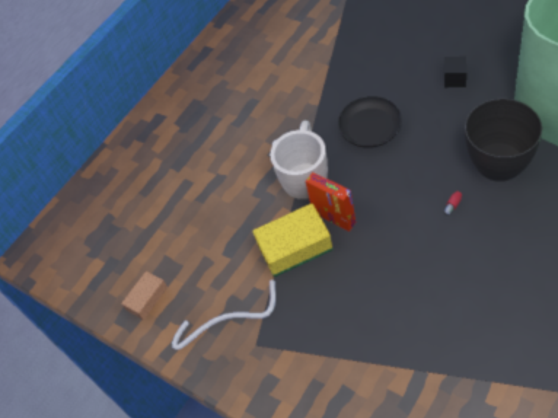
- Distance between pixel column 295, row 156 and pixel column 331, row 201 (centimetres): 12.2 cm
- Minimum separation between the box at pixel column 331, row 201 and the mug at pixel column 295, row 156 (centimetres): 1.0 cm
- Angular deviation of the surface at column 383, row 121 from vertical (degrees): 89°
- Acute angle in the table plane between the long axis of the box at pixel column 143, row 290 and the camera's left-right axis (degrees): 58°
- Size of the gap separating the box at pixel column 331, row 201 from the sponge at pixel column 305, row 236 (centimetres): 0.6 cm
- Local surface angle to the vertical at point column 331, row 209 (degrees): 0°
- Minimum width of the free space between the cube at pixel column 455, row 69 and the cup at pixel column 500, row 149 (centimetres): 9.8 cm
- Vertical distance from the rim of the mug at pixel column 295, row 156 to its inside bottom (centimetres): 6.3 cm
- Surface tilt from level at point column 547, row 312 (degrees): 0°
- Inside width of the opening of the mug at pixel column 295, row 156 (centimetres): 6.3 cm
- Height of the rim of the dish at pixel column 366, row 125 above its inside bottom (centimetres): 1.3 cm
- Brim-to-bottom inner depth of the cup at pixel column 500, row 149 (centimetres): 7.4 cm
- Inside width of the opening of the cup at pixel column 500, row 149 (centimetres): 9.2 cm
